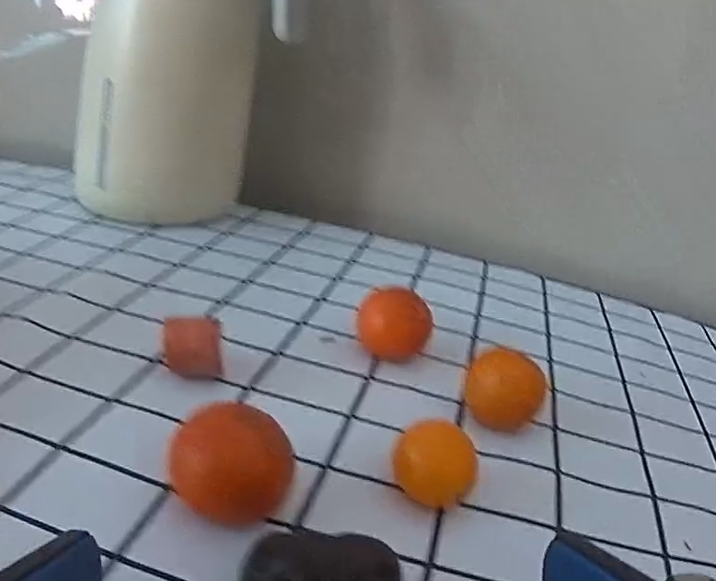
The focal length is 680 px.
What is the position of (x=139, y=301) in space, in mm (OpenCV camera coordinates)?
(-123, 4, 375)

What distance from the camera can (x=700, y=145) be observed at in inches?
20.43

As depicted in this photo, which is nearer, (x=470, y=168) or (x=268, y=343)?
(x=268, y=343)

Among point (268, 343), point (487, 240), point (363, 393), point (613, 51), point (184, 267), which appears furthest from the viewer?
point (487, 240)

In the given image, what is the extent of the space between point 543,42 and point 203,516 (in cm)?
46.3

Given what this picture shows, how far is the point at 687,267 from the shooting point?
21.68 inches

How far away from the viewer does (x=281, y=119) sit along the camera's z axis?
593 mm

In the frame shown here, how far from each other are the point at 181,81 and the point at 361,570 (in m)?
0.389

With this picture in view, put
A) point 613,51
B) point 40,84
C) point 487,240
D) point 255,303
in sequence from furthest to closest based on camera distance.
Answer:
point 40,84
point 487,240
point 613,51
point 255,303

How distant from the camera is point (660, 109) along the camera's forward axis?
0.520m

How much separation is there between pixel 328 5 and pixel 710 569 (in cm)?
50.6

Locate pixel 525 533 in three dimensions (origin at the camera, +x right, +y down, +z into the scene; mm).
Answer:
(65, 91, 244)

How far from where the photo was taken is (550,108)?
54.1 cm

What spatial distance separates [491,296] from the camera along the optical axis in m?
0.482

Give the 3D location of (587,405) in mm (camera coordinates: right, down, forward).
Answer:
(125, 60, 355)

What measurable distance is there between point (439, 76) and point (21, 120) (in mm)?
429

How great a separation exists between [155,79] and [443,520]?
0.363 metres

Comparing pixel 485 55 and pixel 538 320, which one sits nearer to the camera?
pixel 538 320

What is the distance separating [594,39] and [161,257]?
1.247 ft

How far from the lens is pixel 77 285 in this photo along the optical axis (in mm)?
380

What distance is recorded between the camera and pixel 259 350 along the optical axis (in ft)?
1.130

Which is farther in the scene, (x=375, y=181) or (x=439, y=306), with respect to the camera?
(x=375, y=181)

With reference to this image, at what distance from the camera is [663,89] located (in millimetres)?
514
